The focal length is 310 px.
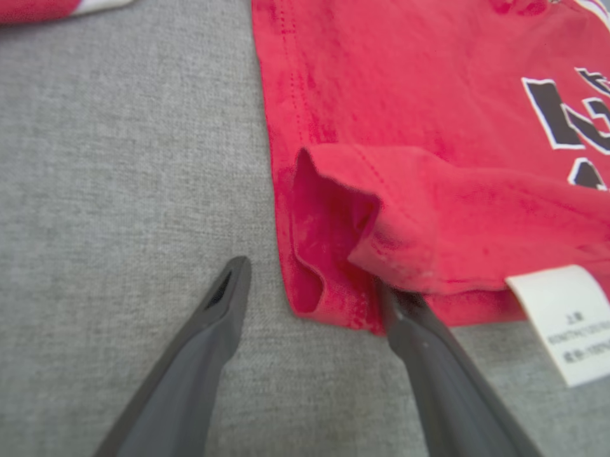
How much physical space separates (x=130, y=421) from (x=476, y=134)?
148 millimetres

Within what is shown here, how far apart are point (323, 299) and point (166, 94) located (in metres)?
0.085

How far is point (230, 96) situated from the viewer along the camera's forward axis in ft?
0.378

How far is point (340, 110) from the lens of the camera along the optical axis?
0.118m

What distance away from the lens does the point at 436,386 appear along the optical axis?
6.2 centimetres

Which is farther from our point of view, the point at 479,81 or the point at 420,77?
the point at 479,81

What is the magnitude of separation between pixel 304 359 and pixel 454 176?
0.254 ft

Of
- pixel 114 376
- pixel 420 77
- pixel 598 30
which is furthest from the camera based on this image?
pixel 598 30

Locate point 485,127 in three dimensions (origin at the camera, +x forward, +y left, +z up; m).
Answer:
(0.133, -0.079, 0.044)

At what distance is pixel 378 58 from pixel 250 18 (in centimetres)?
5.6

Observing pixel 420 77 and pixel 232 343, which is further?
pixel 420 77

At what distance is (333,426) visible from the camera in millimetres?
87

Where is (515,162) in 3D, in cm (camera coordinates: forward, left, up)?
(13.3, -9.3, 2.9)

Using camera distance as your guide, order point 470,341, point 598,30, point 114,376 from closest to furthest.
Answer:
1. point 114,376
2. point 470,341
3. point 598,30

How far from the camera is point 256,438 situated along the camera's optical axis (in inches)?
3.18

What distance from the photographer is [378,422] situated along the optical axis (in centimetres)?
9.1

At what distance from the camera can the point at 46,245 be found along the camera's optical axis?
82 millimetres

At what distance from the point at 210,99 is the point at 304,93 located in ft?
0.114

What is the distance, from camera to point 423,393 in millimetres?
66

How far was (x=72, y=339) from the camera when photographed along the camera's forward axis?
0.077 meters

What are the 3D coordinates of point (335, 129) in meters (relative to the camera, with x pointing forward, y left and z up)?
(0.116, -0.011, 0.036)

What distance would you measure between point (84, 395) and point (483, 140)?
160 millimetres
